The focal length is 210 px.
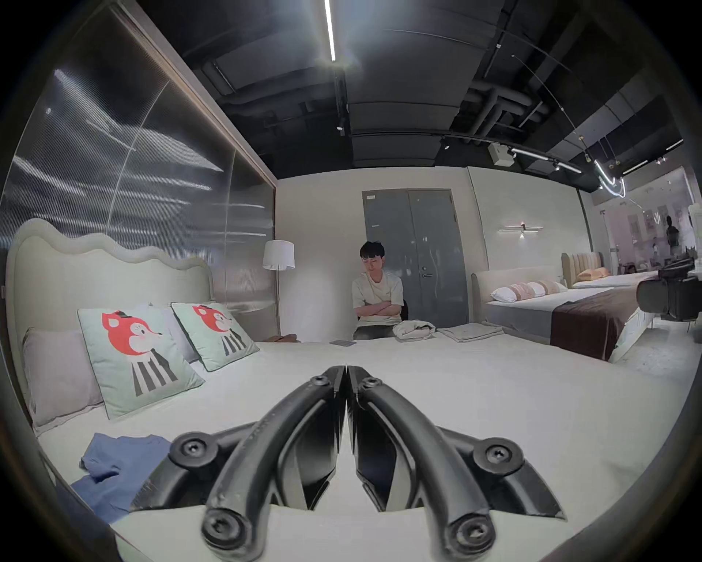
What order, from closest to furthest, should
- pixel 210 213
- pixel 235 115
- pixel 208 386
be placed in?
pixel 208 386 < pixel 210 213 < pixel 235 115

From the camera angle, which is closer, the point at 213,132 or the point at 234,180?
the point at 213,132

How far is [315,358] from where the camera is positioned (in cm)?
95.8

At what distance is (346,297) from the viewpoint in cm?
282.2

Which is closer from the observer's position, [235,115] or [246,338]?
[246,338]

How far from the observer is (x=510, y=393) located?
38.5 centimetres

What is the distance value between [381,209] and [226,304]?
7.832 ft

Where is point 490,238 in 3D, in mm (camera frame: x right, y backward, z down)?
(2195, -2780, -661)

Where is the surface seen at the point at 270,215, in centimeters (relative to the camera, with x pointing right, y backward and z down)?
(-121.4, -285.8, -96.7)

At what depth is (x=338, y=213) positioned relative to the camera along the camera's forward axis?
2934mm

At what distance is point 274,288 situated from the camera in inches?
110.60

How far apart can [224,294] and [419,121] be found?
2.865 metres

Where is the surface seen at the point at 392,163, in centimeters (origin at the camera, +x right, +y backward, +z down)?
(63.5, -287.6, -182.7)

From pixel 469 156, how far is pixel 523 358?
3.777 m

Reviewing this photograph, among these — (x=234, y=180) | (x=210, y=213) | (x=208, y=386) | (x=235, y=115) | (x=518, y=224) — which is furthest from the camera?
(x=518, y=224)

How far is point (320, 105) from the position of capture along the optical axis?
8.029 feet

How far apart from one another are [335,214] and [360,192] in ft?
1.720

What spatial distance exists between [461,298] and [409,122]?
8.167 feet

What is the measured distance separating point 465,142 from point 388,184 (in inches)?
74.49

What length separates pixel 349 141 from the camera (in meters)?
2.430

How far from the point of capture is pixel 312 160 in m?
3.021

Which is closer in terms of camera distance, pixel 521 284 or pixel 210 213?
pixel 210 213

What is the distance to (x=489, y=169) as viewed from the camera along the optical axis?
9.377 feet
